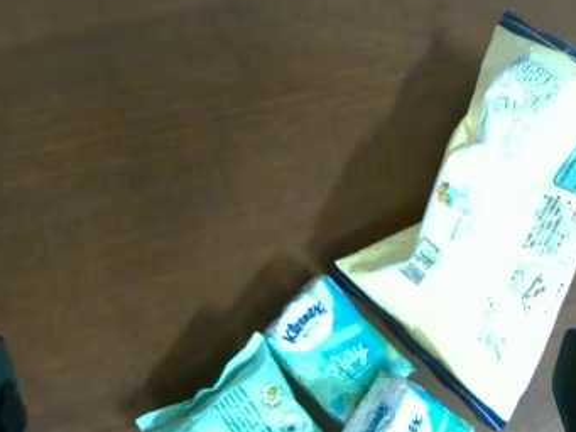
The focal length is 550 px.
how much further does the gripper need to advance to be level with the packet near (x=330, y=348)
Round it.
About 16 cm.
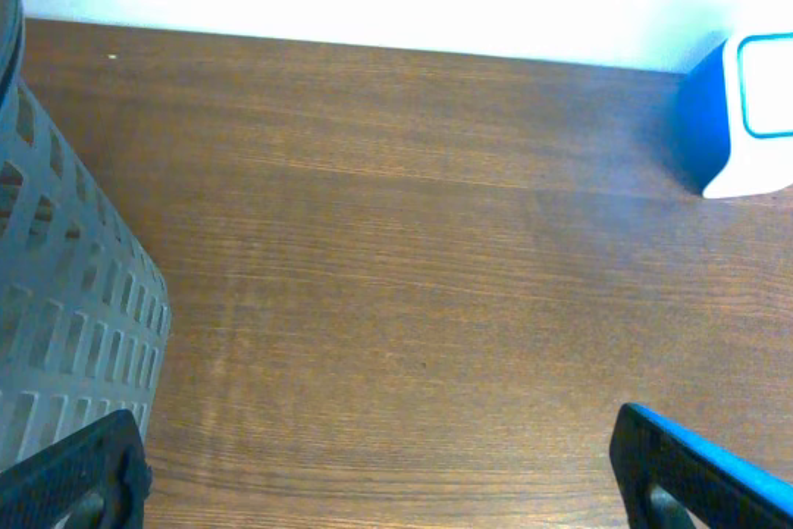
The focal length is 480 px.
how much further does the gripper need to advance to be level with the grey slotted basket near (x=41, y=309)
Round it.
About 10 cm.
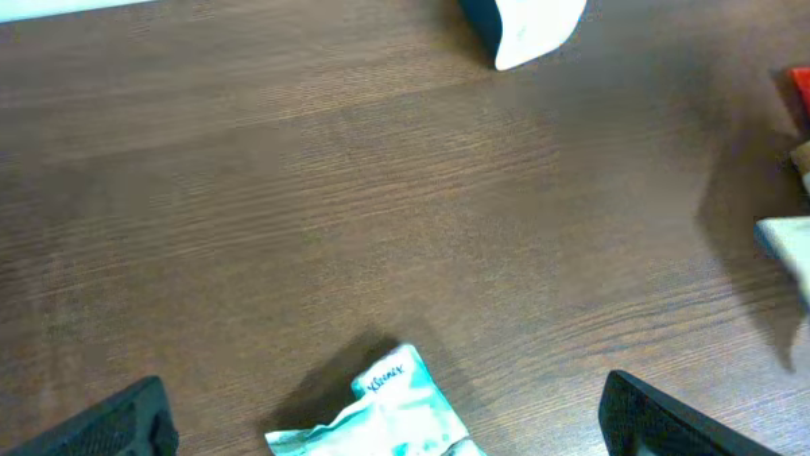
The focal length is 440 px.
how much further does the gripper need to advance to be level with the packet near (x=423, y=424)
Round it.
About 15 cm.
